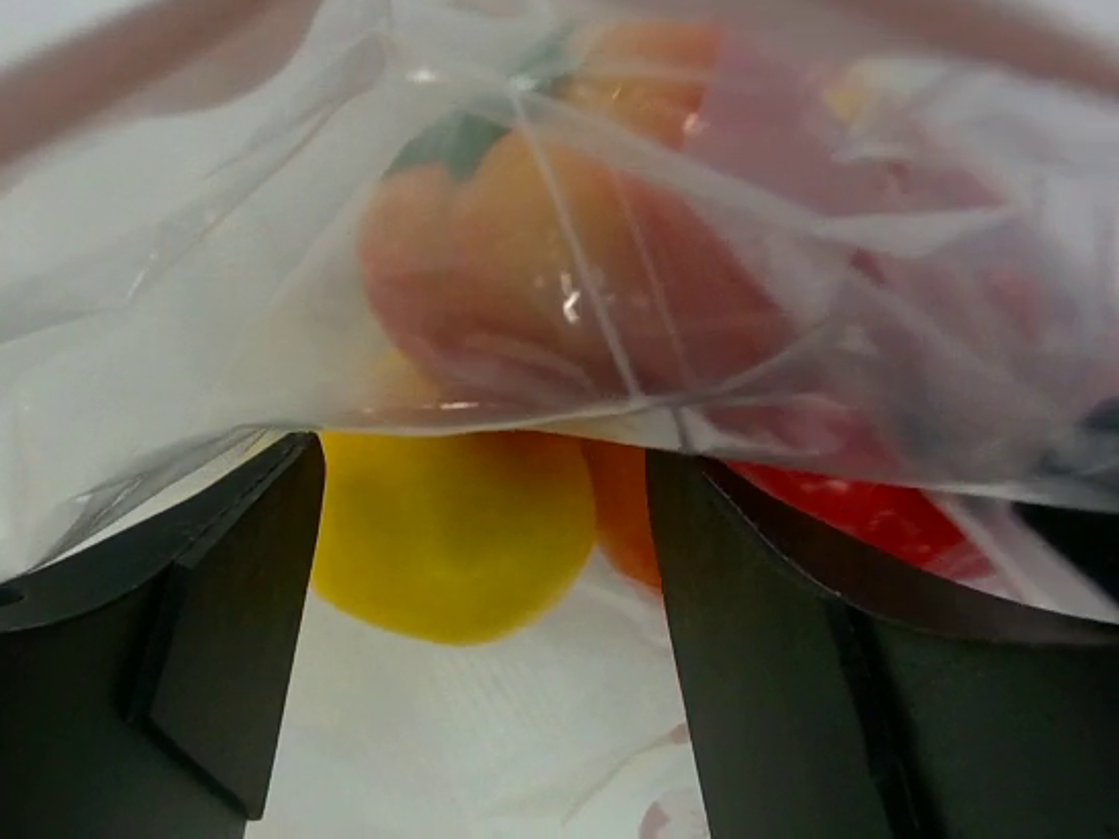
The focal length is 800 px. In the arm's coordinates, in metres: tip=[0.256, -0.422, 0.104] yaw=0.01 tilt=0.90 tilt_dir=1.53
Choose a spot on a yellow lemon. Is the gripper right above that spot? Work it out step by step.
Yellow lemon: pixel (456, 533)
Where the gripper would land: (477, 446)
Offset right in the picture ~ -0.004 m
Offset up in the picture ~ -0.017 m
Picture right, in the arm's axes = (cos(yaw), sin(yaw)) = (cos(0.01), sin(0.01)) = (1.000, 0.010)
Picture up, in the arm's axes = (-sin(yaw), cos(yaw)) = (-0.010, 1.000)
Move = offset right * picture right + offset up * picture up = -0.004 * (1.000, 0.010) + (-0.017) * (-0.010, 1.000) = (-0.004, -0.017) m
Goal = tip + move = (0.256, -0.422) + (-0.004, -0.017) = (0.252, -0.439) m
Length of the move = sqrt((-0.004)**2 + (-0.017)**2) = 0.017 m
Lined up (within 0.02 m)? 0.017 < 0.02, so yes
